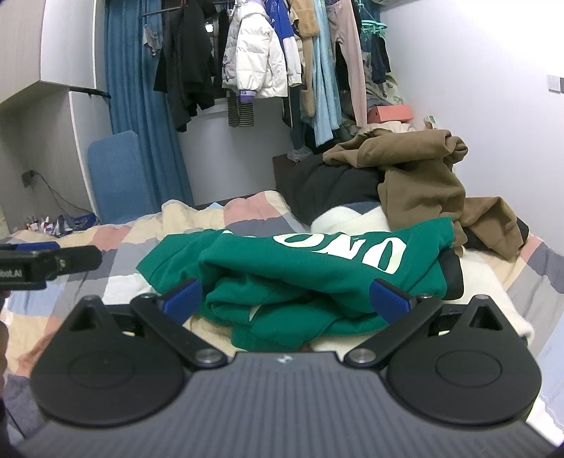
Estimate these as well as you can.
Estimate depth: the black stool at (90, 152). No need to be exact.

I can't spot any black stool.

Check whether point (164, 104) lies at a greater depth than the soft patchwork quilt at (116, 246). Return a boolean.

True

